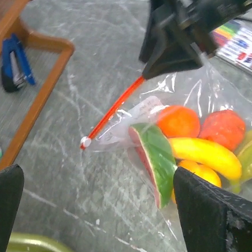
### What lateral offset do the fingertips have to make up to be aligned with the banana located at (204,155), in centimetres? Positive means right.
14.7

### What's the along-axis gap between the gripper tips and the banana located at (204,155), in centimetres?
13.4

